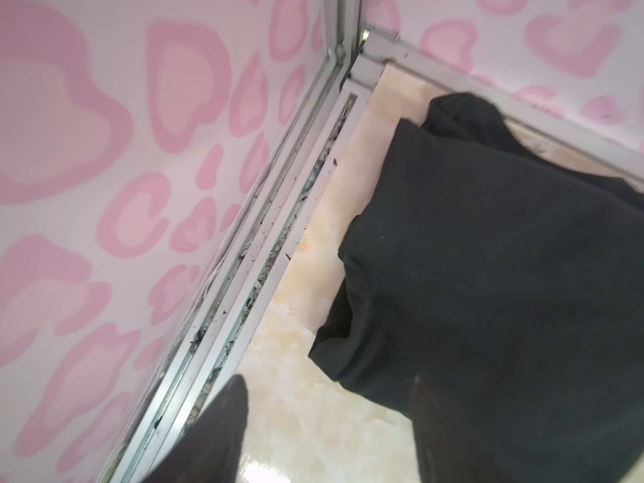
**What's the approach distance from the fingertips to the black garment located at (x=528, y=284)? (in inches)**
4.4 inches forward.

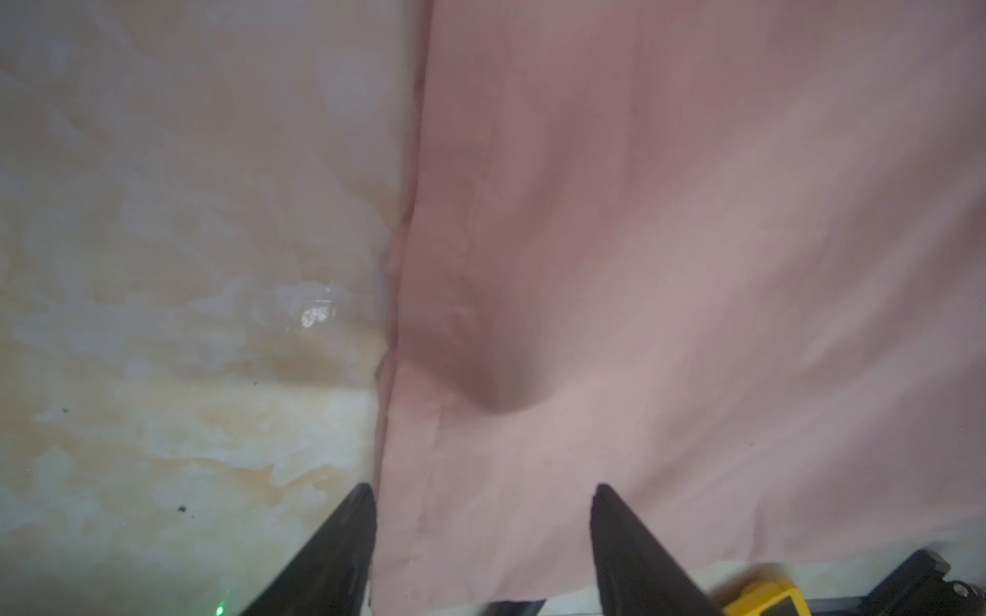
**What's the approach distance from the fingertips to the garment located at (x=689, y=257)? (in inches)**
1.7 inches forward.

